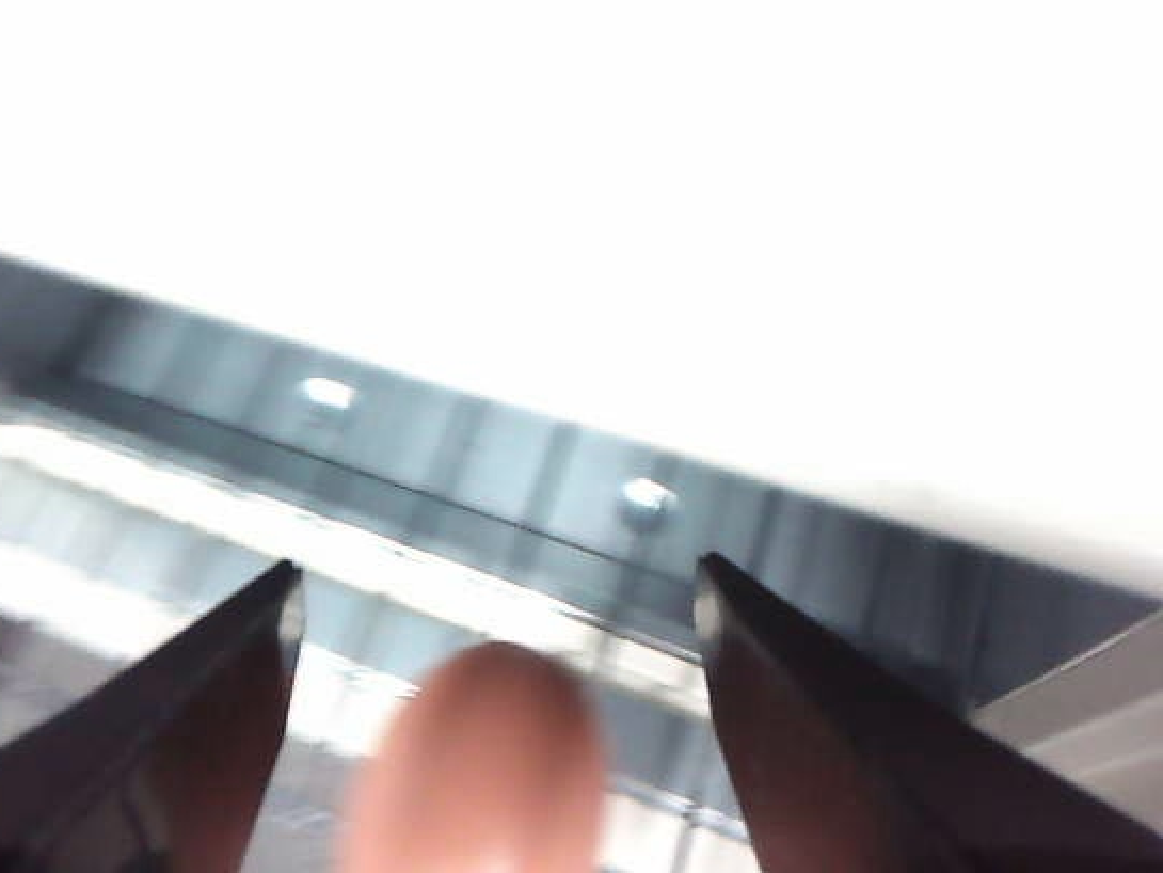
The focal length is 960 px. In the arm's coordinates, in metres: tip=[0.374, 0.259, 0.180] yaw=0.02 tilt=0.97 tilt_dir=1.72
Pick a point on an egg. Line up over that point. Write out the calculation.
Egg: at (481, 769)
Going straight down, the gripper lands at: (504, 588)
Offset right in the image ≈ -0.012 m
Offset up in the image ≈ -0.012 m
Image right, in the arm's axes = (cos(yaw), sin(yaw)) = (cos(0.02), sin(0.02)) = (1.000, 0.020)
Image up, in the arm's axes = (-sin(yaw), cos(yaw)) = (-0.020, 1.000)
Move = offset right × image right + offset up × image up = -0.012 × (1.000, 0.020) + (-0.012) × (-0.020, 1.000) = (-0.012, -0.012) m
Goal = tip + move = (0.374, 0.259) + (-0.012, -0.012) = (0.362, 0.247) m
Length of the move = √((-0.012)² + (-0.012)²) = 0.017 m
Lined up before the move (within 0.02 m)? 0.017 < 0.02, so yes
